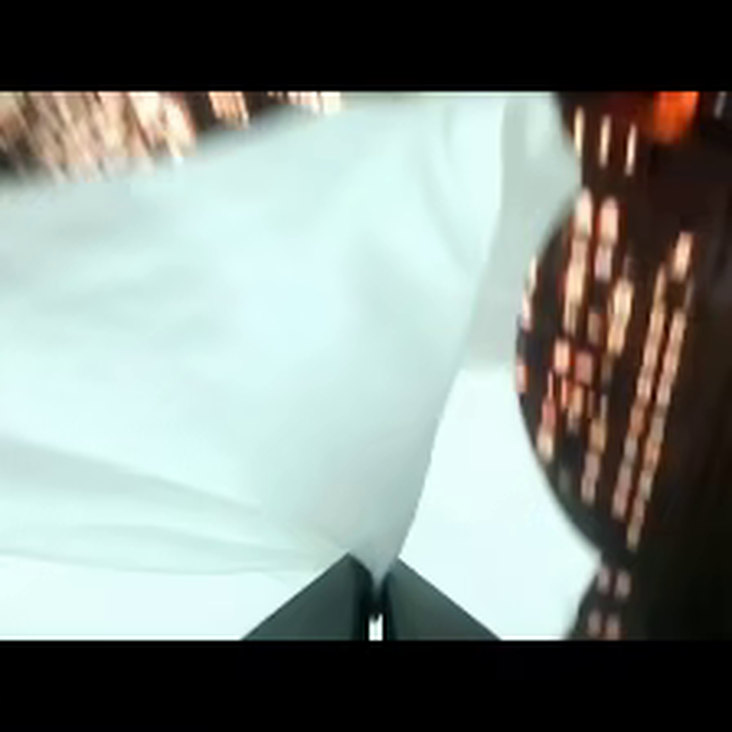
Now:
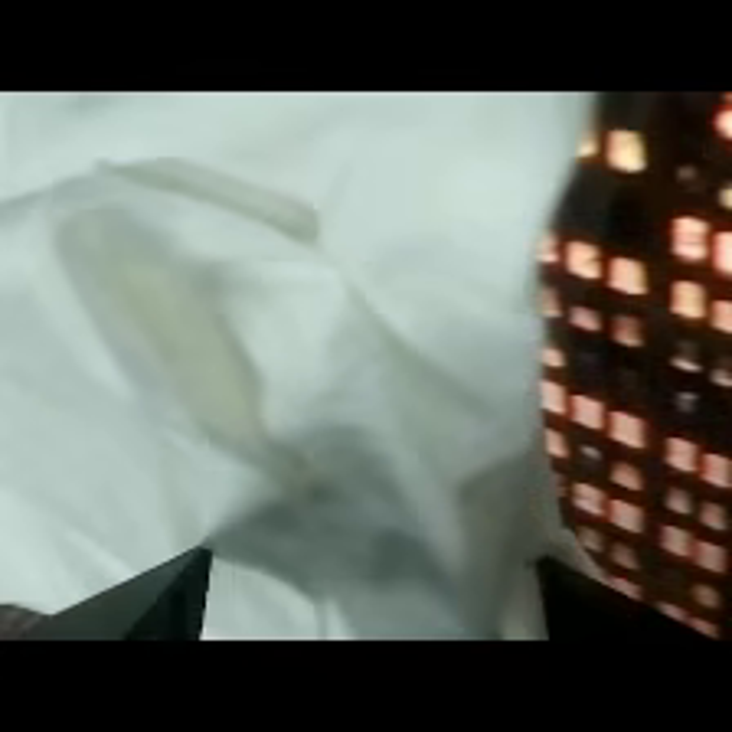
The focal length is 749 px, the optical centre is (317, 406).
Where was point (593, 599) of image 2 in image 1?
on the gripper
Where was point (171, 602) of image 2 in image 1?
on the gripper
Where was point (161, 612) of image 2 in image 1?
on the gripper
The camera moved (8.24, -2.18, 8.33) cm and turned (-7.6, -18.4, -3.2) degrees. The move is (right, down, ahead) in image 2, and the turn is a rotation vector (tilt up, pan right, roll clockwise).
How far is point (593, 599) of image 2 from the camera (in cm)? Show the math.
In image 1: it moves with the camera, so can't triangulate
Depth by eye ~ 15.9 cm
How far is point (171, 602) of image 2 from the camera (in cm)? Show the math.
In image 1: it moves with the camera, so can't triangulate
Depth by eye ~ 16.4 cm
